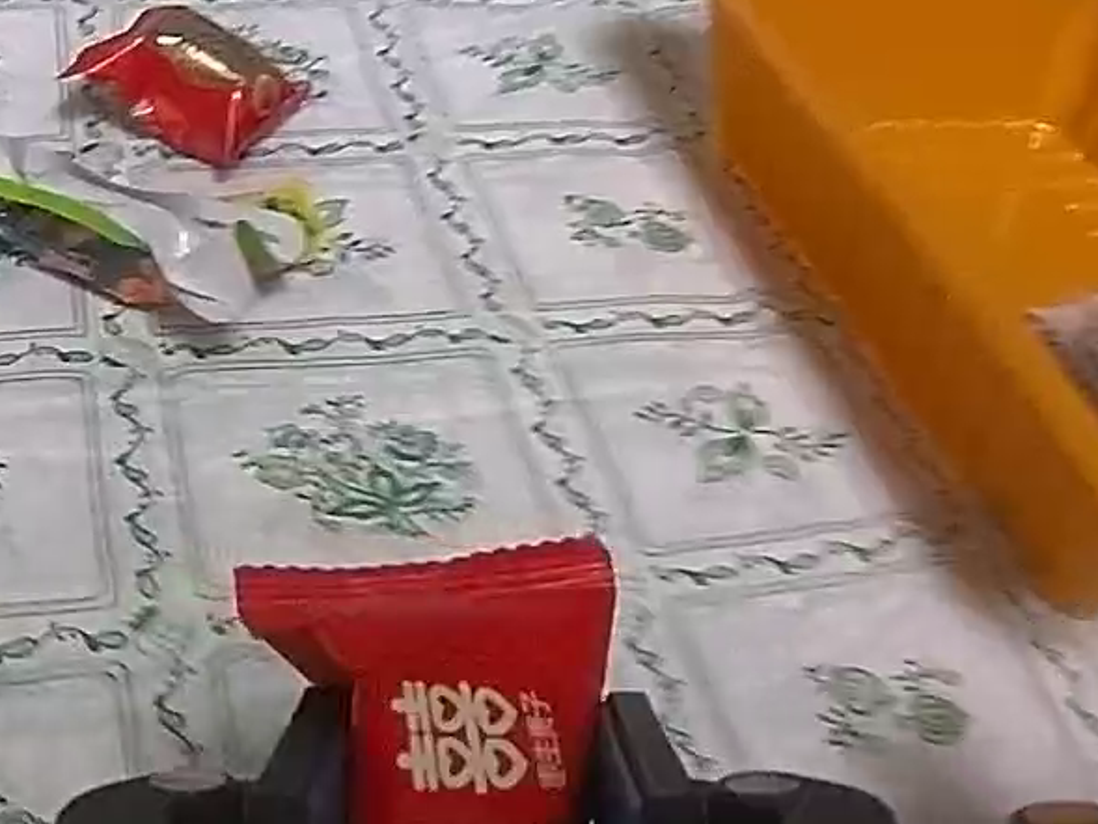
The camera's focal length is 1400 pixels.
**If the image were rotated by two quarter turns, would the orange bin at (977, 133) sit on the left or right?**
left

**If the red snack packet at (179, 75) were pushed sideways toward the image's nearest edge, would it go left or right?**
left

**If the orange bin at (977, 133) were pushed to the left in the image, would it end up nearer the photo's centre?**
yes

